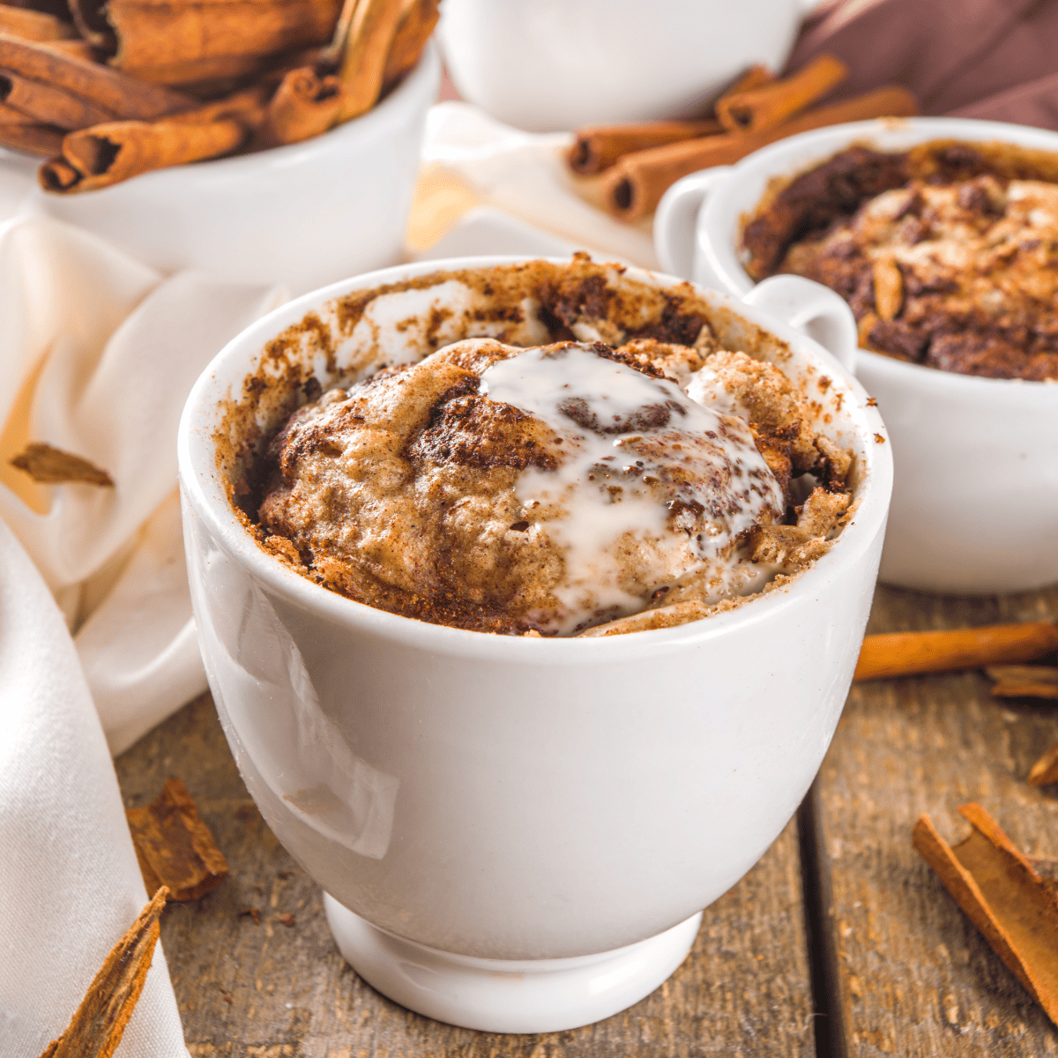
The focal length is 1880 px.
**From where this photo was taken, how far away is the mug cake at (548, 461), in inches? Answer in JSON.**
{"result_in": 9.2}

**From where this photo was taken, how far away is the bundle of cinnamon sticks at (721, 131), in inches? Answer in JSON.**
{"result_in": 17.3}

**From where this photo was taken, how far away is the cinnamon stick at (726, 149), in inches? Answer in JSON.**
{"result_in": 16.6}

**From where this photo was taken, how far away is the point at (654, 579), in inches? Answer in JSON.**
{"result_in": 8.9}

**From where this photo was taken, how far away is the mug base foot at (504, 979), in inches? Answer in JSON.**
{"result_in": 10.1}

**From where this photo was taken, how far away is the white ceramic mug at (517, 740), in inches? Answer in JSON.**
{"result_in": 8.5}

